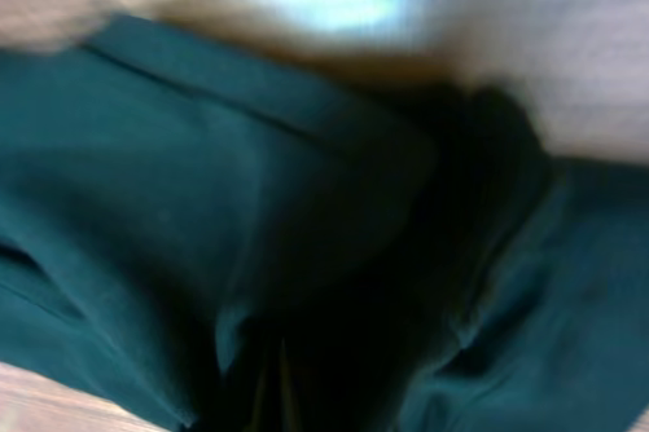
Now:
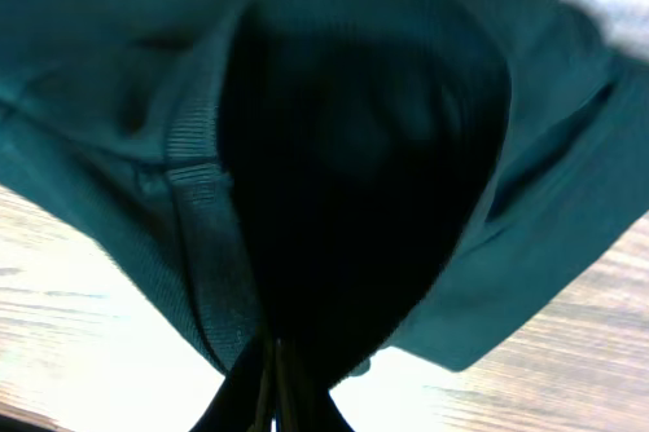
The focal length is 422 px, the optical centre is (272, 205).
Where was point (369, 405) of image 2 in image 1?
out of view
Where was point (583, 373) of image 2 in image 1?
out of view
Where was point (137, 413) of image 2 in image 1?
out of view
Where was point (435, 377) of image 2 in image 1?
out of view
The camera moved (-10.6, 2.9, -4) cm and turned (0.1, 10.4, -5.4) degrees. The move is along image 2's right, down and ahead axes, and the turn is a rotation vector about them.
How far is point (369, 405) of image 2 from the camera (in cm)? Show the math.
Match in image 1: out of view, so can't triangulate
Depth: about 30.4 cm
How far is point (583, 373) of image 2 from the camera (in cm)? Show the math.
Match in image 1: out of view, so can't triangulate
Depth: about 25.3 cm
